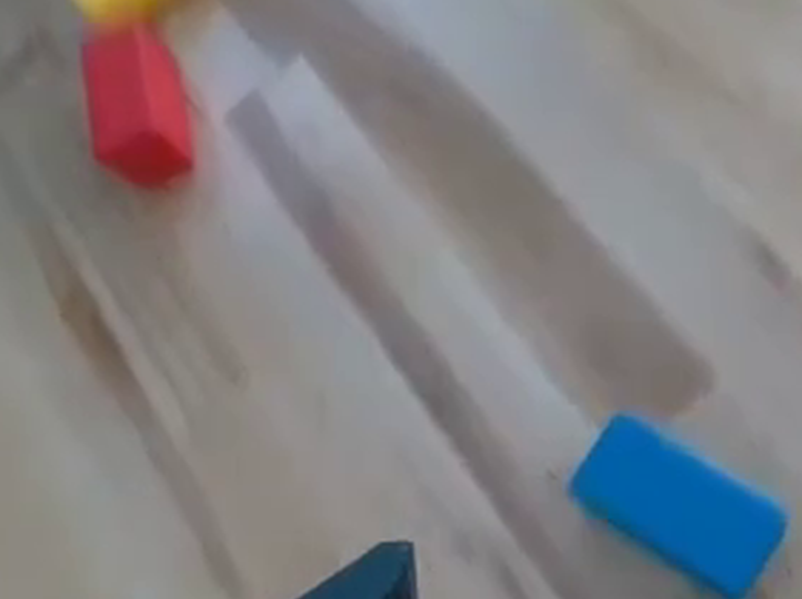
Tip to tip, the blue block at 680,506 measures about 63 mm.
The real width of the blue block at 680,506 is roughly 32 mm.
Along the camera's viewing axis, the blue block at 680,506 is 276 mm out.
